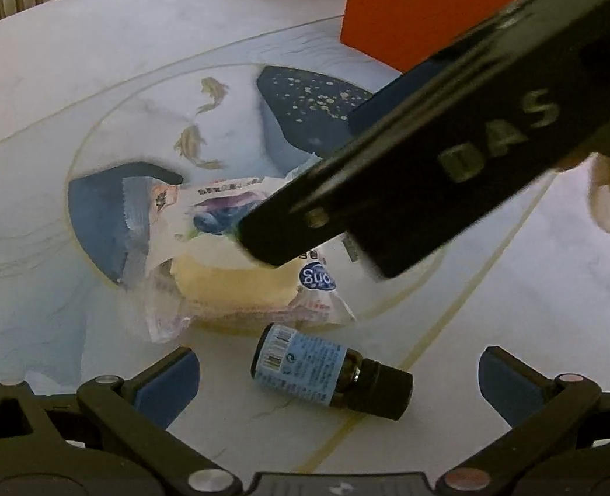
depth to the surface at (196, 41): 36.9 cm
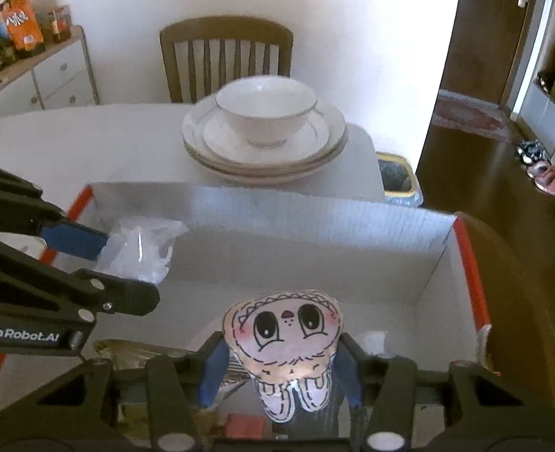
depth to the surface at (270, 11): 97.8 cm
